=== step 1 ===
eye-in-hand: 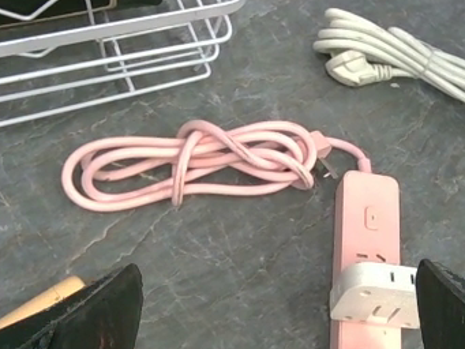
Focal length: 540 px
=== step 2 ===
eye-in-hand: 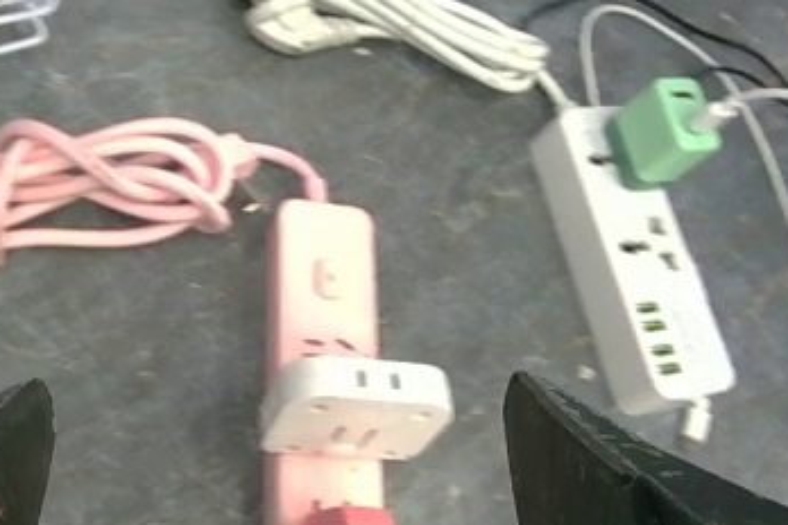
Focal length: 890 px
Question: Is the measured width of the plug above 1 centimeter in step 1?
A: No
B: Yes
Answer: B: Yes

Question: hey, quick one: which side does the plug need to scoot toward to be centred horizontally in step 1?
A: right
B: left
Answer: B: left

